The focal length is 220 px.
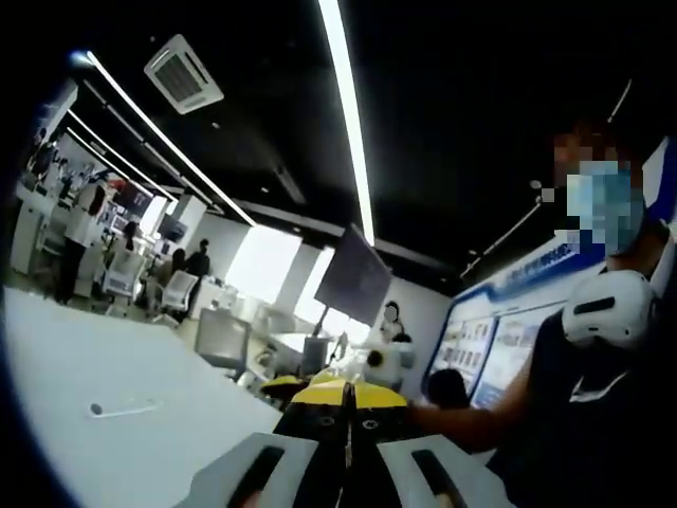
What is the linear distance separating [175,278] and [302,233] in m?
3.347

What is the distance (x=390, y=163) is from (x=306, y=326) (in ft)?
11.090

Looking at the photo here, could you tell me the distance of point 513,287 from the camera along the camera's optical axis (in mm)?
1959

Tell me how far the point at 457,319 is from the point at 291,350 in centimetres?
281.4

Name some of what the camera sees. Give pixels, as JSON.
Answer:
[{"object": "person", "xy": [592, 401]}]

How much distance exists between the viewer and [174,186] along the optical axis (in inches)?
199.57

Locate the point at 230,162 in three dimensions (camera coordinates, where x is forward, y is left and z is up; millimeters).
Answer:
(3247, 2165, 2061)

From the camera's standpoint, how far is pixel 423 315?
14.197ft

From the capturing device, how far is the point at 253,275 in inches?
200.43

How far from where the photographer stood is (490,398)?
1.499 meters

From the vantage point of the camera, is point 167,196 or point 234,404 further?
point 167,196

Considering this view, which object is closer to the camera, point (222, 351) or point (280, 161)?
point (222, 351)

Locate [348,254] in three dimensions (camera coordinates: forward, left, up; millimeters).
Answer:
(971, 6, 95)

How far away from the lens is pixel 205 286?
11.504 ft

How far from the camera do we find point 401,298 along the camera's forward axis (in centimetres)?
452.6

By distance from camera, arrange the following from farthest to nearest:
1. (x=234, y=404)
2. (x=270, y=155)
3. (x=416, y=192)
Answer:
(x=270, y=155) > (x=416, y=192) > (x=234, y=404)

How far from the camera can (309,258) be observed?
514.0 cm

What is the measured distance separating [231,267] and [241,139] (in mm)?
3519
